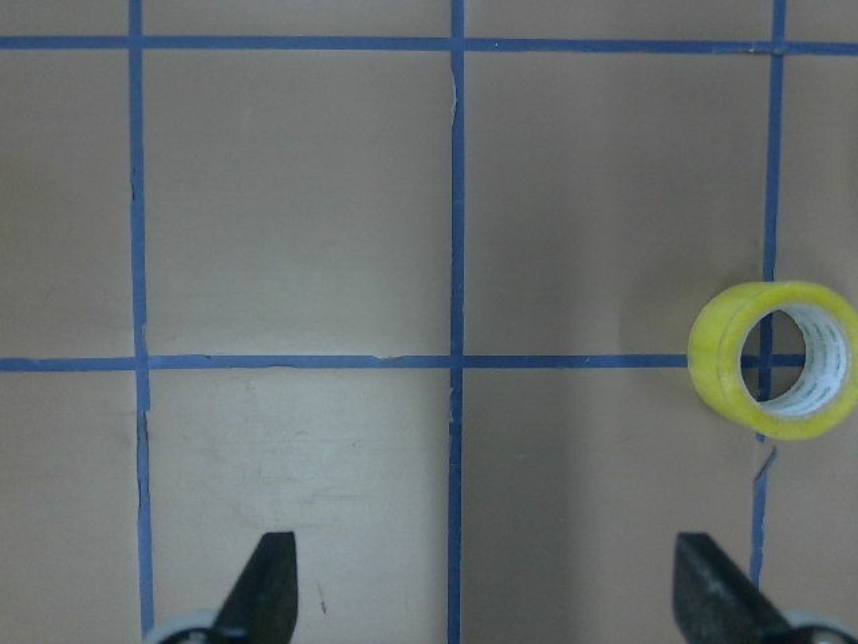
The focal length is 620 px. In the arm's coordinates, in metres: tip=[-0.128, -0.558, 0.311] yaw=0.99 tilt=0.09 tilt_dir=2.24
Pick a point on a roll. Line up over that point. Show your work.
Roll: at (775, 361)
Going straight down, the gripper lands at: (440, 388)
Offset right in the picture ≈ 0.266 m
Offset up in the picture ≈ 0.014 m
Picture right, in the arm's axes = (cos(yaw), sin(yaw)) = (cos(0.99), sin(0.99)) = (0.549, 0.836)
Picture up, in the arm's axes = (-sin(yaw), cos(yaw)) = (-0.836, 0.549)
Move = offset right × picture right + offset up × picture up = 0.266 × (0.549, 0.836) + 0.014 × (-0.836, 0.549) = (0.134, 0.230) m
Goal = tip + move = (-0.128, -0.558) + (0.134, 0.230) = (0.006, -0.328) m
Length of the move = √(0.134² + 0.230²) = 0.266 m
Lined up before moving (within 0.02 m)? 0.266 ≥ 0.02, so no
